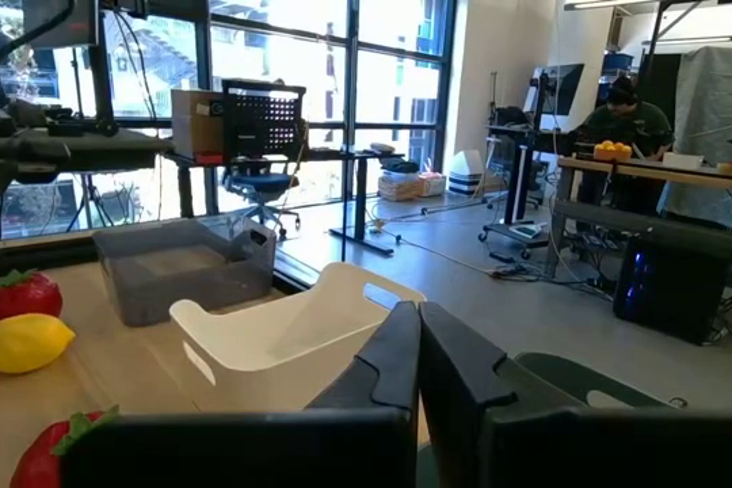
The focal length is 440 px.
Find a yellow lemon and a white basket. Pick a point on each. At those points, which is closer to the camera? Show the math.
Yellow lemon: pixel (23, 343), depth ≈ 37.5 cm
White basket: pixel (270, 351), depth ≈ 44.3 cm
Compare the depths: 37.5 < 44.3
Answer: yellow lemon
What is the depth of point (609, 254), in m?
3.206
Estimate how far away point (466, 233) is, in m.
4.188
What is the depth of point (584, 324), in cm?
253.4
